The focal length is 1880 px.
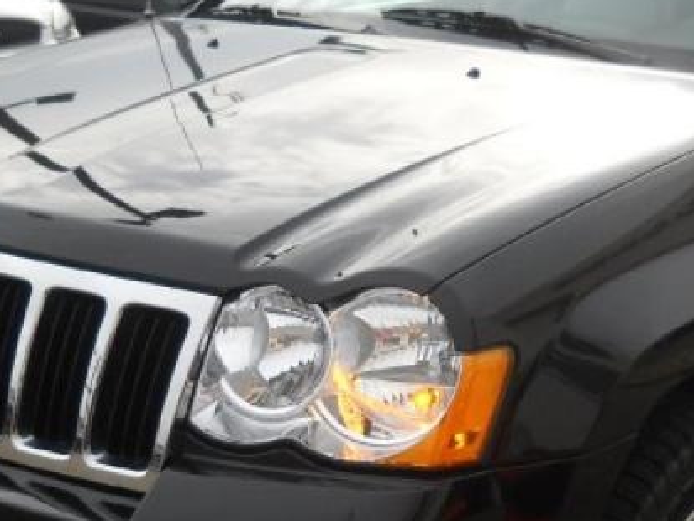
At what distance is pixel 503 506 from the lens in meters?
2.52

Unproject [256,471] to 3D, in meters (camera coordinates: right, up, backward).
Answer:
(-0.12, -0.28, -2.53)

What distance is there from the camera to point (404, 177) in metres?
2.89

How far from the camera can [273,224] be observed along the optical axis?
2724mm

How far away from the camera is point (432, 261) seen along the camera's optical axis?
2598 millimetres

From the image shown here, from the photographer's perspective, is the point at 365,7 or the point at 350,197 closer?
the point at 350,197

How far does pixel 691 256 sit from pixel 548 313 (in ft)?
1.16

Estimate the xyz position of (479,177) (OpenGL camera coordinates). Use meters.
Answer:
(0.20, 0.13, -2.88)

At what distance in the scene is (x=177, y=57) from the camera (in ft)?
12.3

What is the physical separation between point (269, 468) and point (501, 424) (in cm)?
32

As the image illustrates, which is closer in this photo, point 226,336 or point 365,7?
point 226,336

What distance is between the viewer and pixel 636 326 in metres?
2.69

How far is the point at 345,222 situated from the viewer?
2727 mm

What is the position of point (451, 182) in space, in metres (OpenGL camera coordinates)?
(0.16, 0.12, -2.86)

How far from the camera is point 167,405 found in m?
2.58

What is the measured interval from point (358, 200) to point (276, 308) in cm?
28

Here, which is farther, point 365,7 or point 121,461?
point 365,7

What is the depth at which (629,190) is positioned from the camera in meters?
2.84

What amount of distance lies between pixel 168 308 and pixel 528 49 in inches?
52.2

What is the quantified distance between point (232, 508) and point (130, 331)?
307 millimetres

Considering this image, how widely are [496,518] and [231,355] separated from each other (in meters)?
0.43
